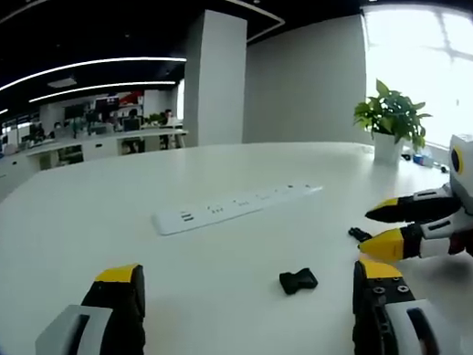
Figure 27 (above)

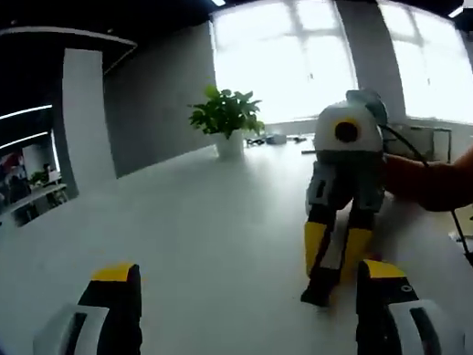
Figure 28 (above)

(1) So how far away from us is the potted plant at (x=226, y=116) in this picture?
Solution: 0.87m
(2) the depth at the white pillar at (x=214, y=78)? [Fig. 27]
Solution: 2.63m
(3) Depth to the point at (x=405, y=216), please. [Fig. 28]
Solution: 0.20m
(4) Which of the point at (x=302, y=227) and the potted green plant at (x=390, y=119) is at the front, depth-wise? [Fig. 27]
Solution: the point at (x=302, y=227)
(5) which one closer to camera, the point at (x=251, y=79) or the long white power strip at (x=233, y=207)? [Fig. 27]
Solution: the long white power strip at (x=233, y=207)
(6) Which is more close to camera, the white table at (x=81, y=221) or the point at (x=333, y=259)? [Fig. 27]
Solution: the point at (x=333, y=259)
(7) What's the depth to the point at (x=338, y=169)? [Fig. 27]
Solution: 0.52m
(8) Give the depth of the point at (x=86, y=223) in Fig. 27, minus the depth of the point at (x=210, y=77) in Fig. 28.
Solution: -2.08m
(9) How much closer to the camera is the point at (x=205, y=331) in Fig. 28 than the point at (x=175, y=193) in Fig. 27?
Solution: 0.20m
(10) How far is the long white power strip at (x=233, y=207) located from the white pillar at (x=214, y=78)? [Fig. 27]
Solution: 2.82m
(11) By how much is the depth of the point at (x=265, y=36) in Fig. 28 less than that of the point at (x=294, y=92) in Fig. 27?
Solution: 0.62m
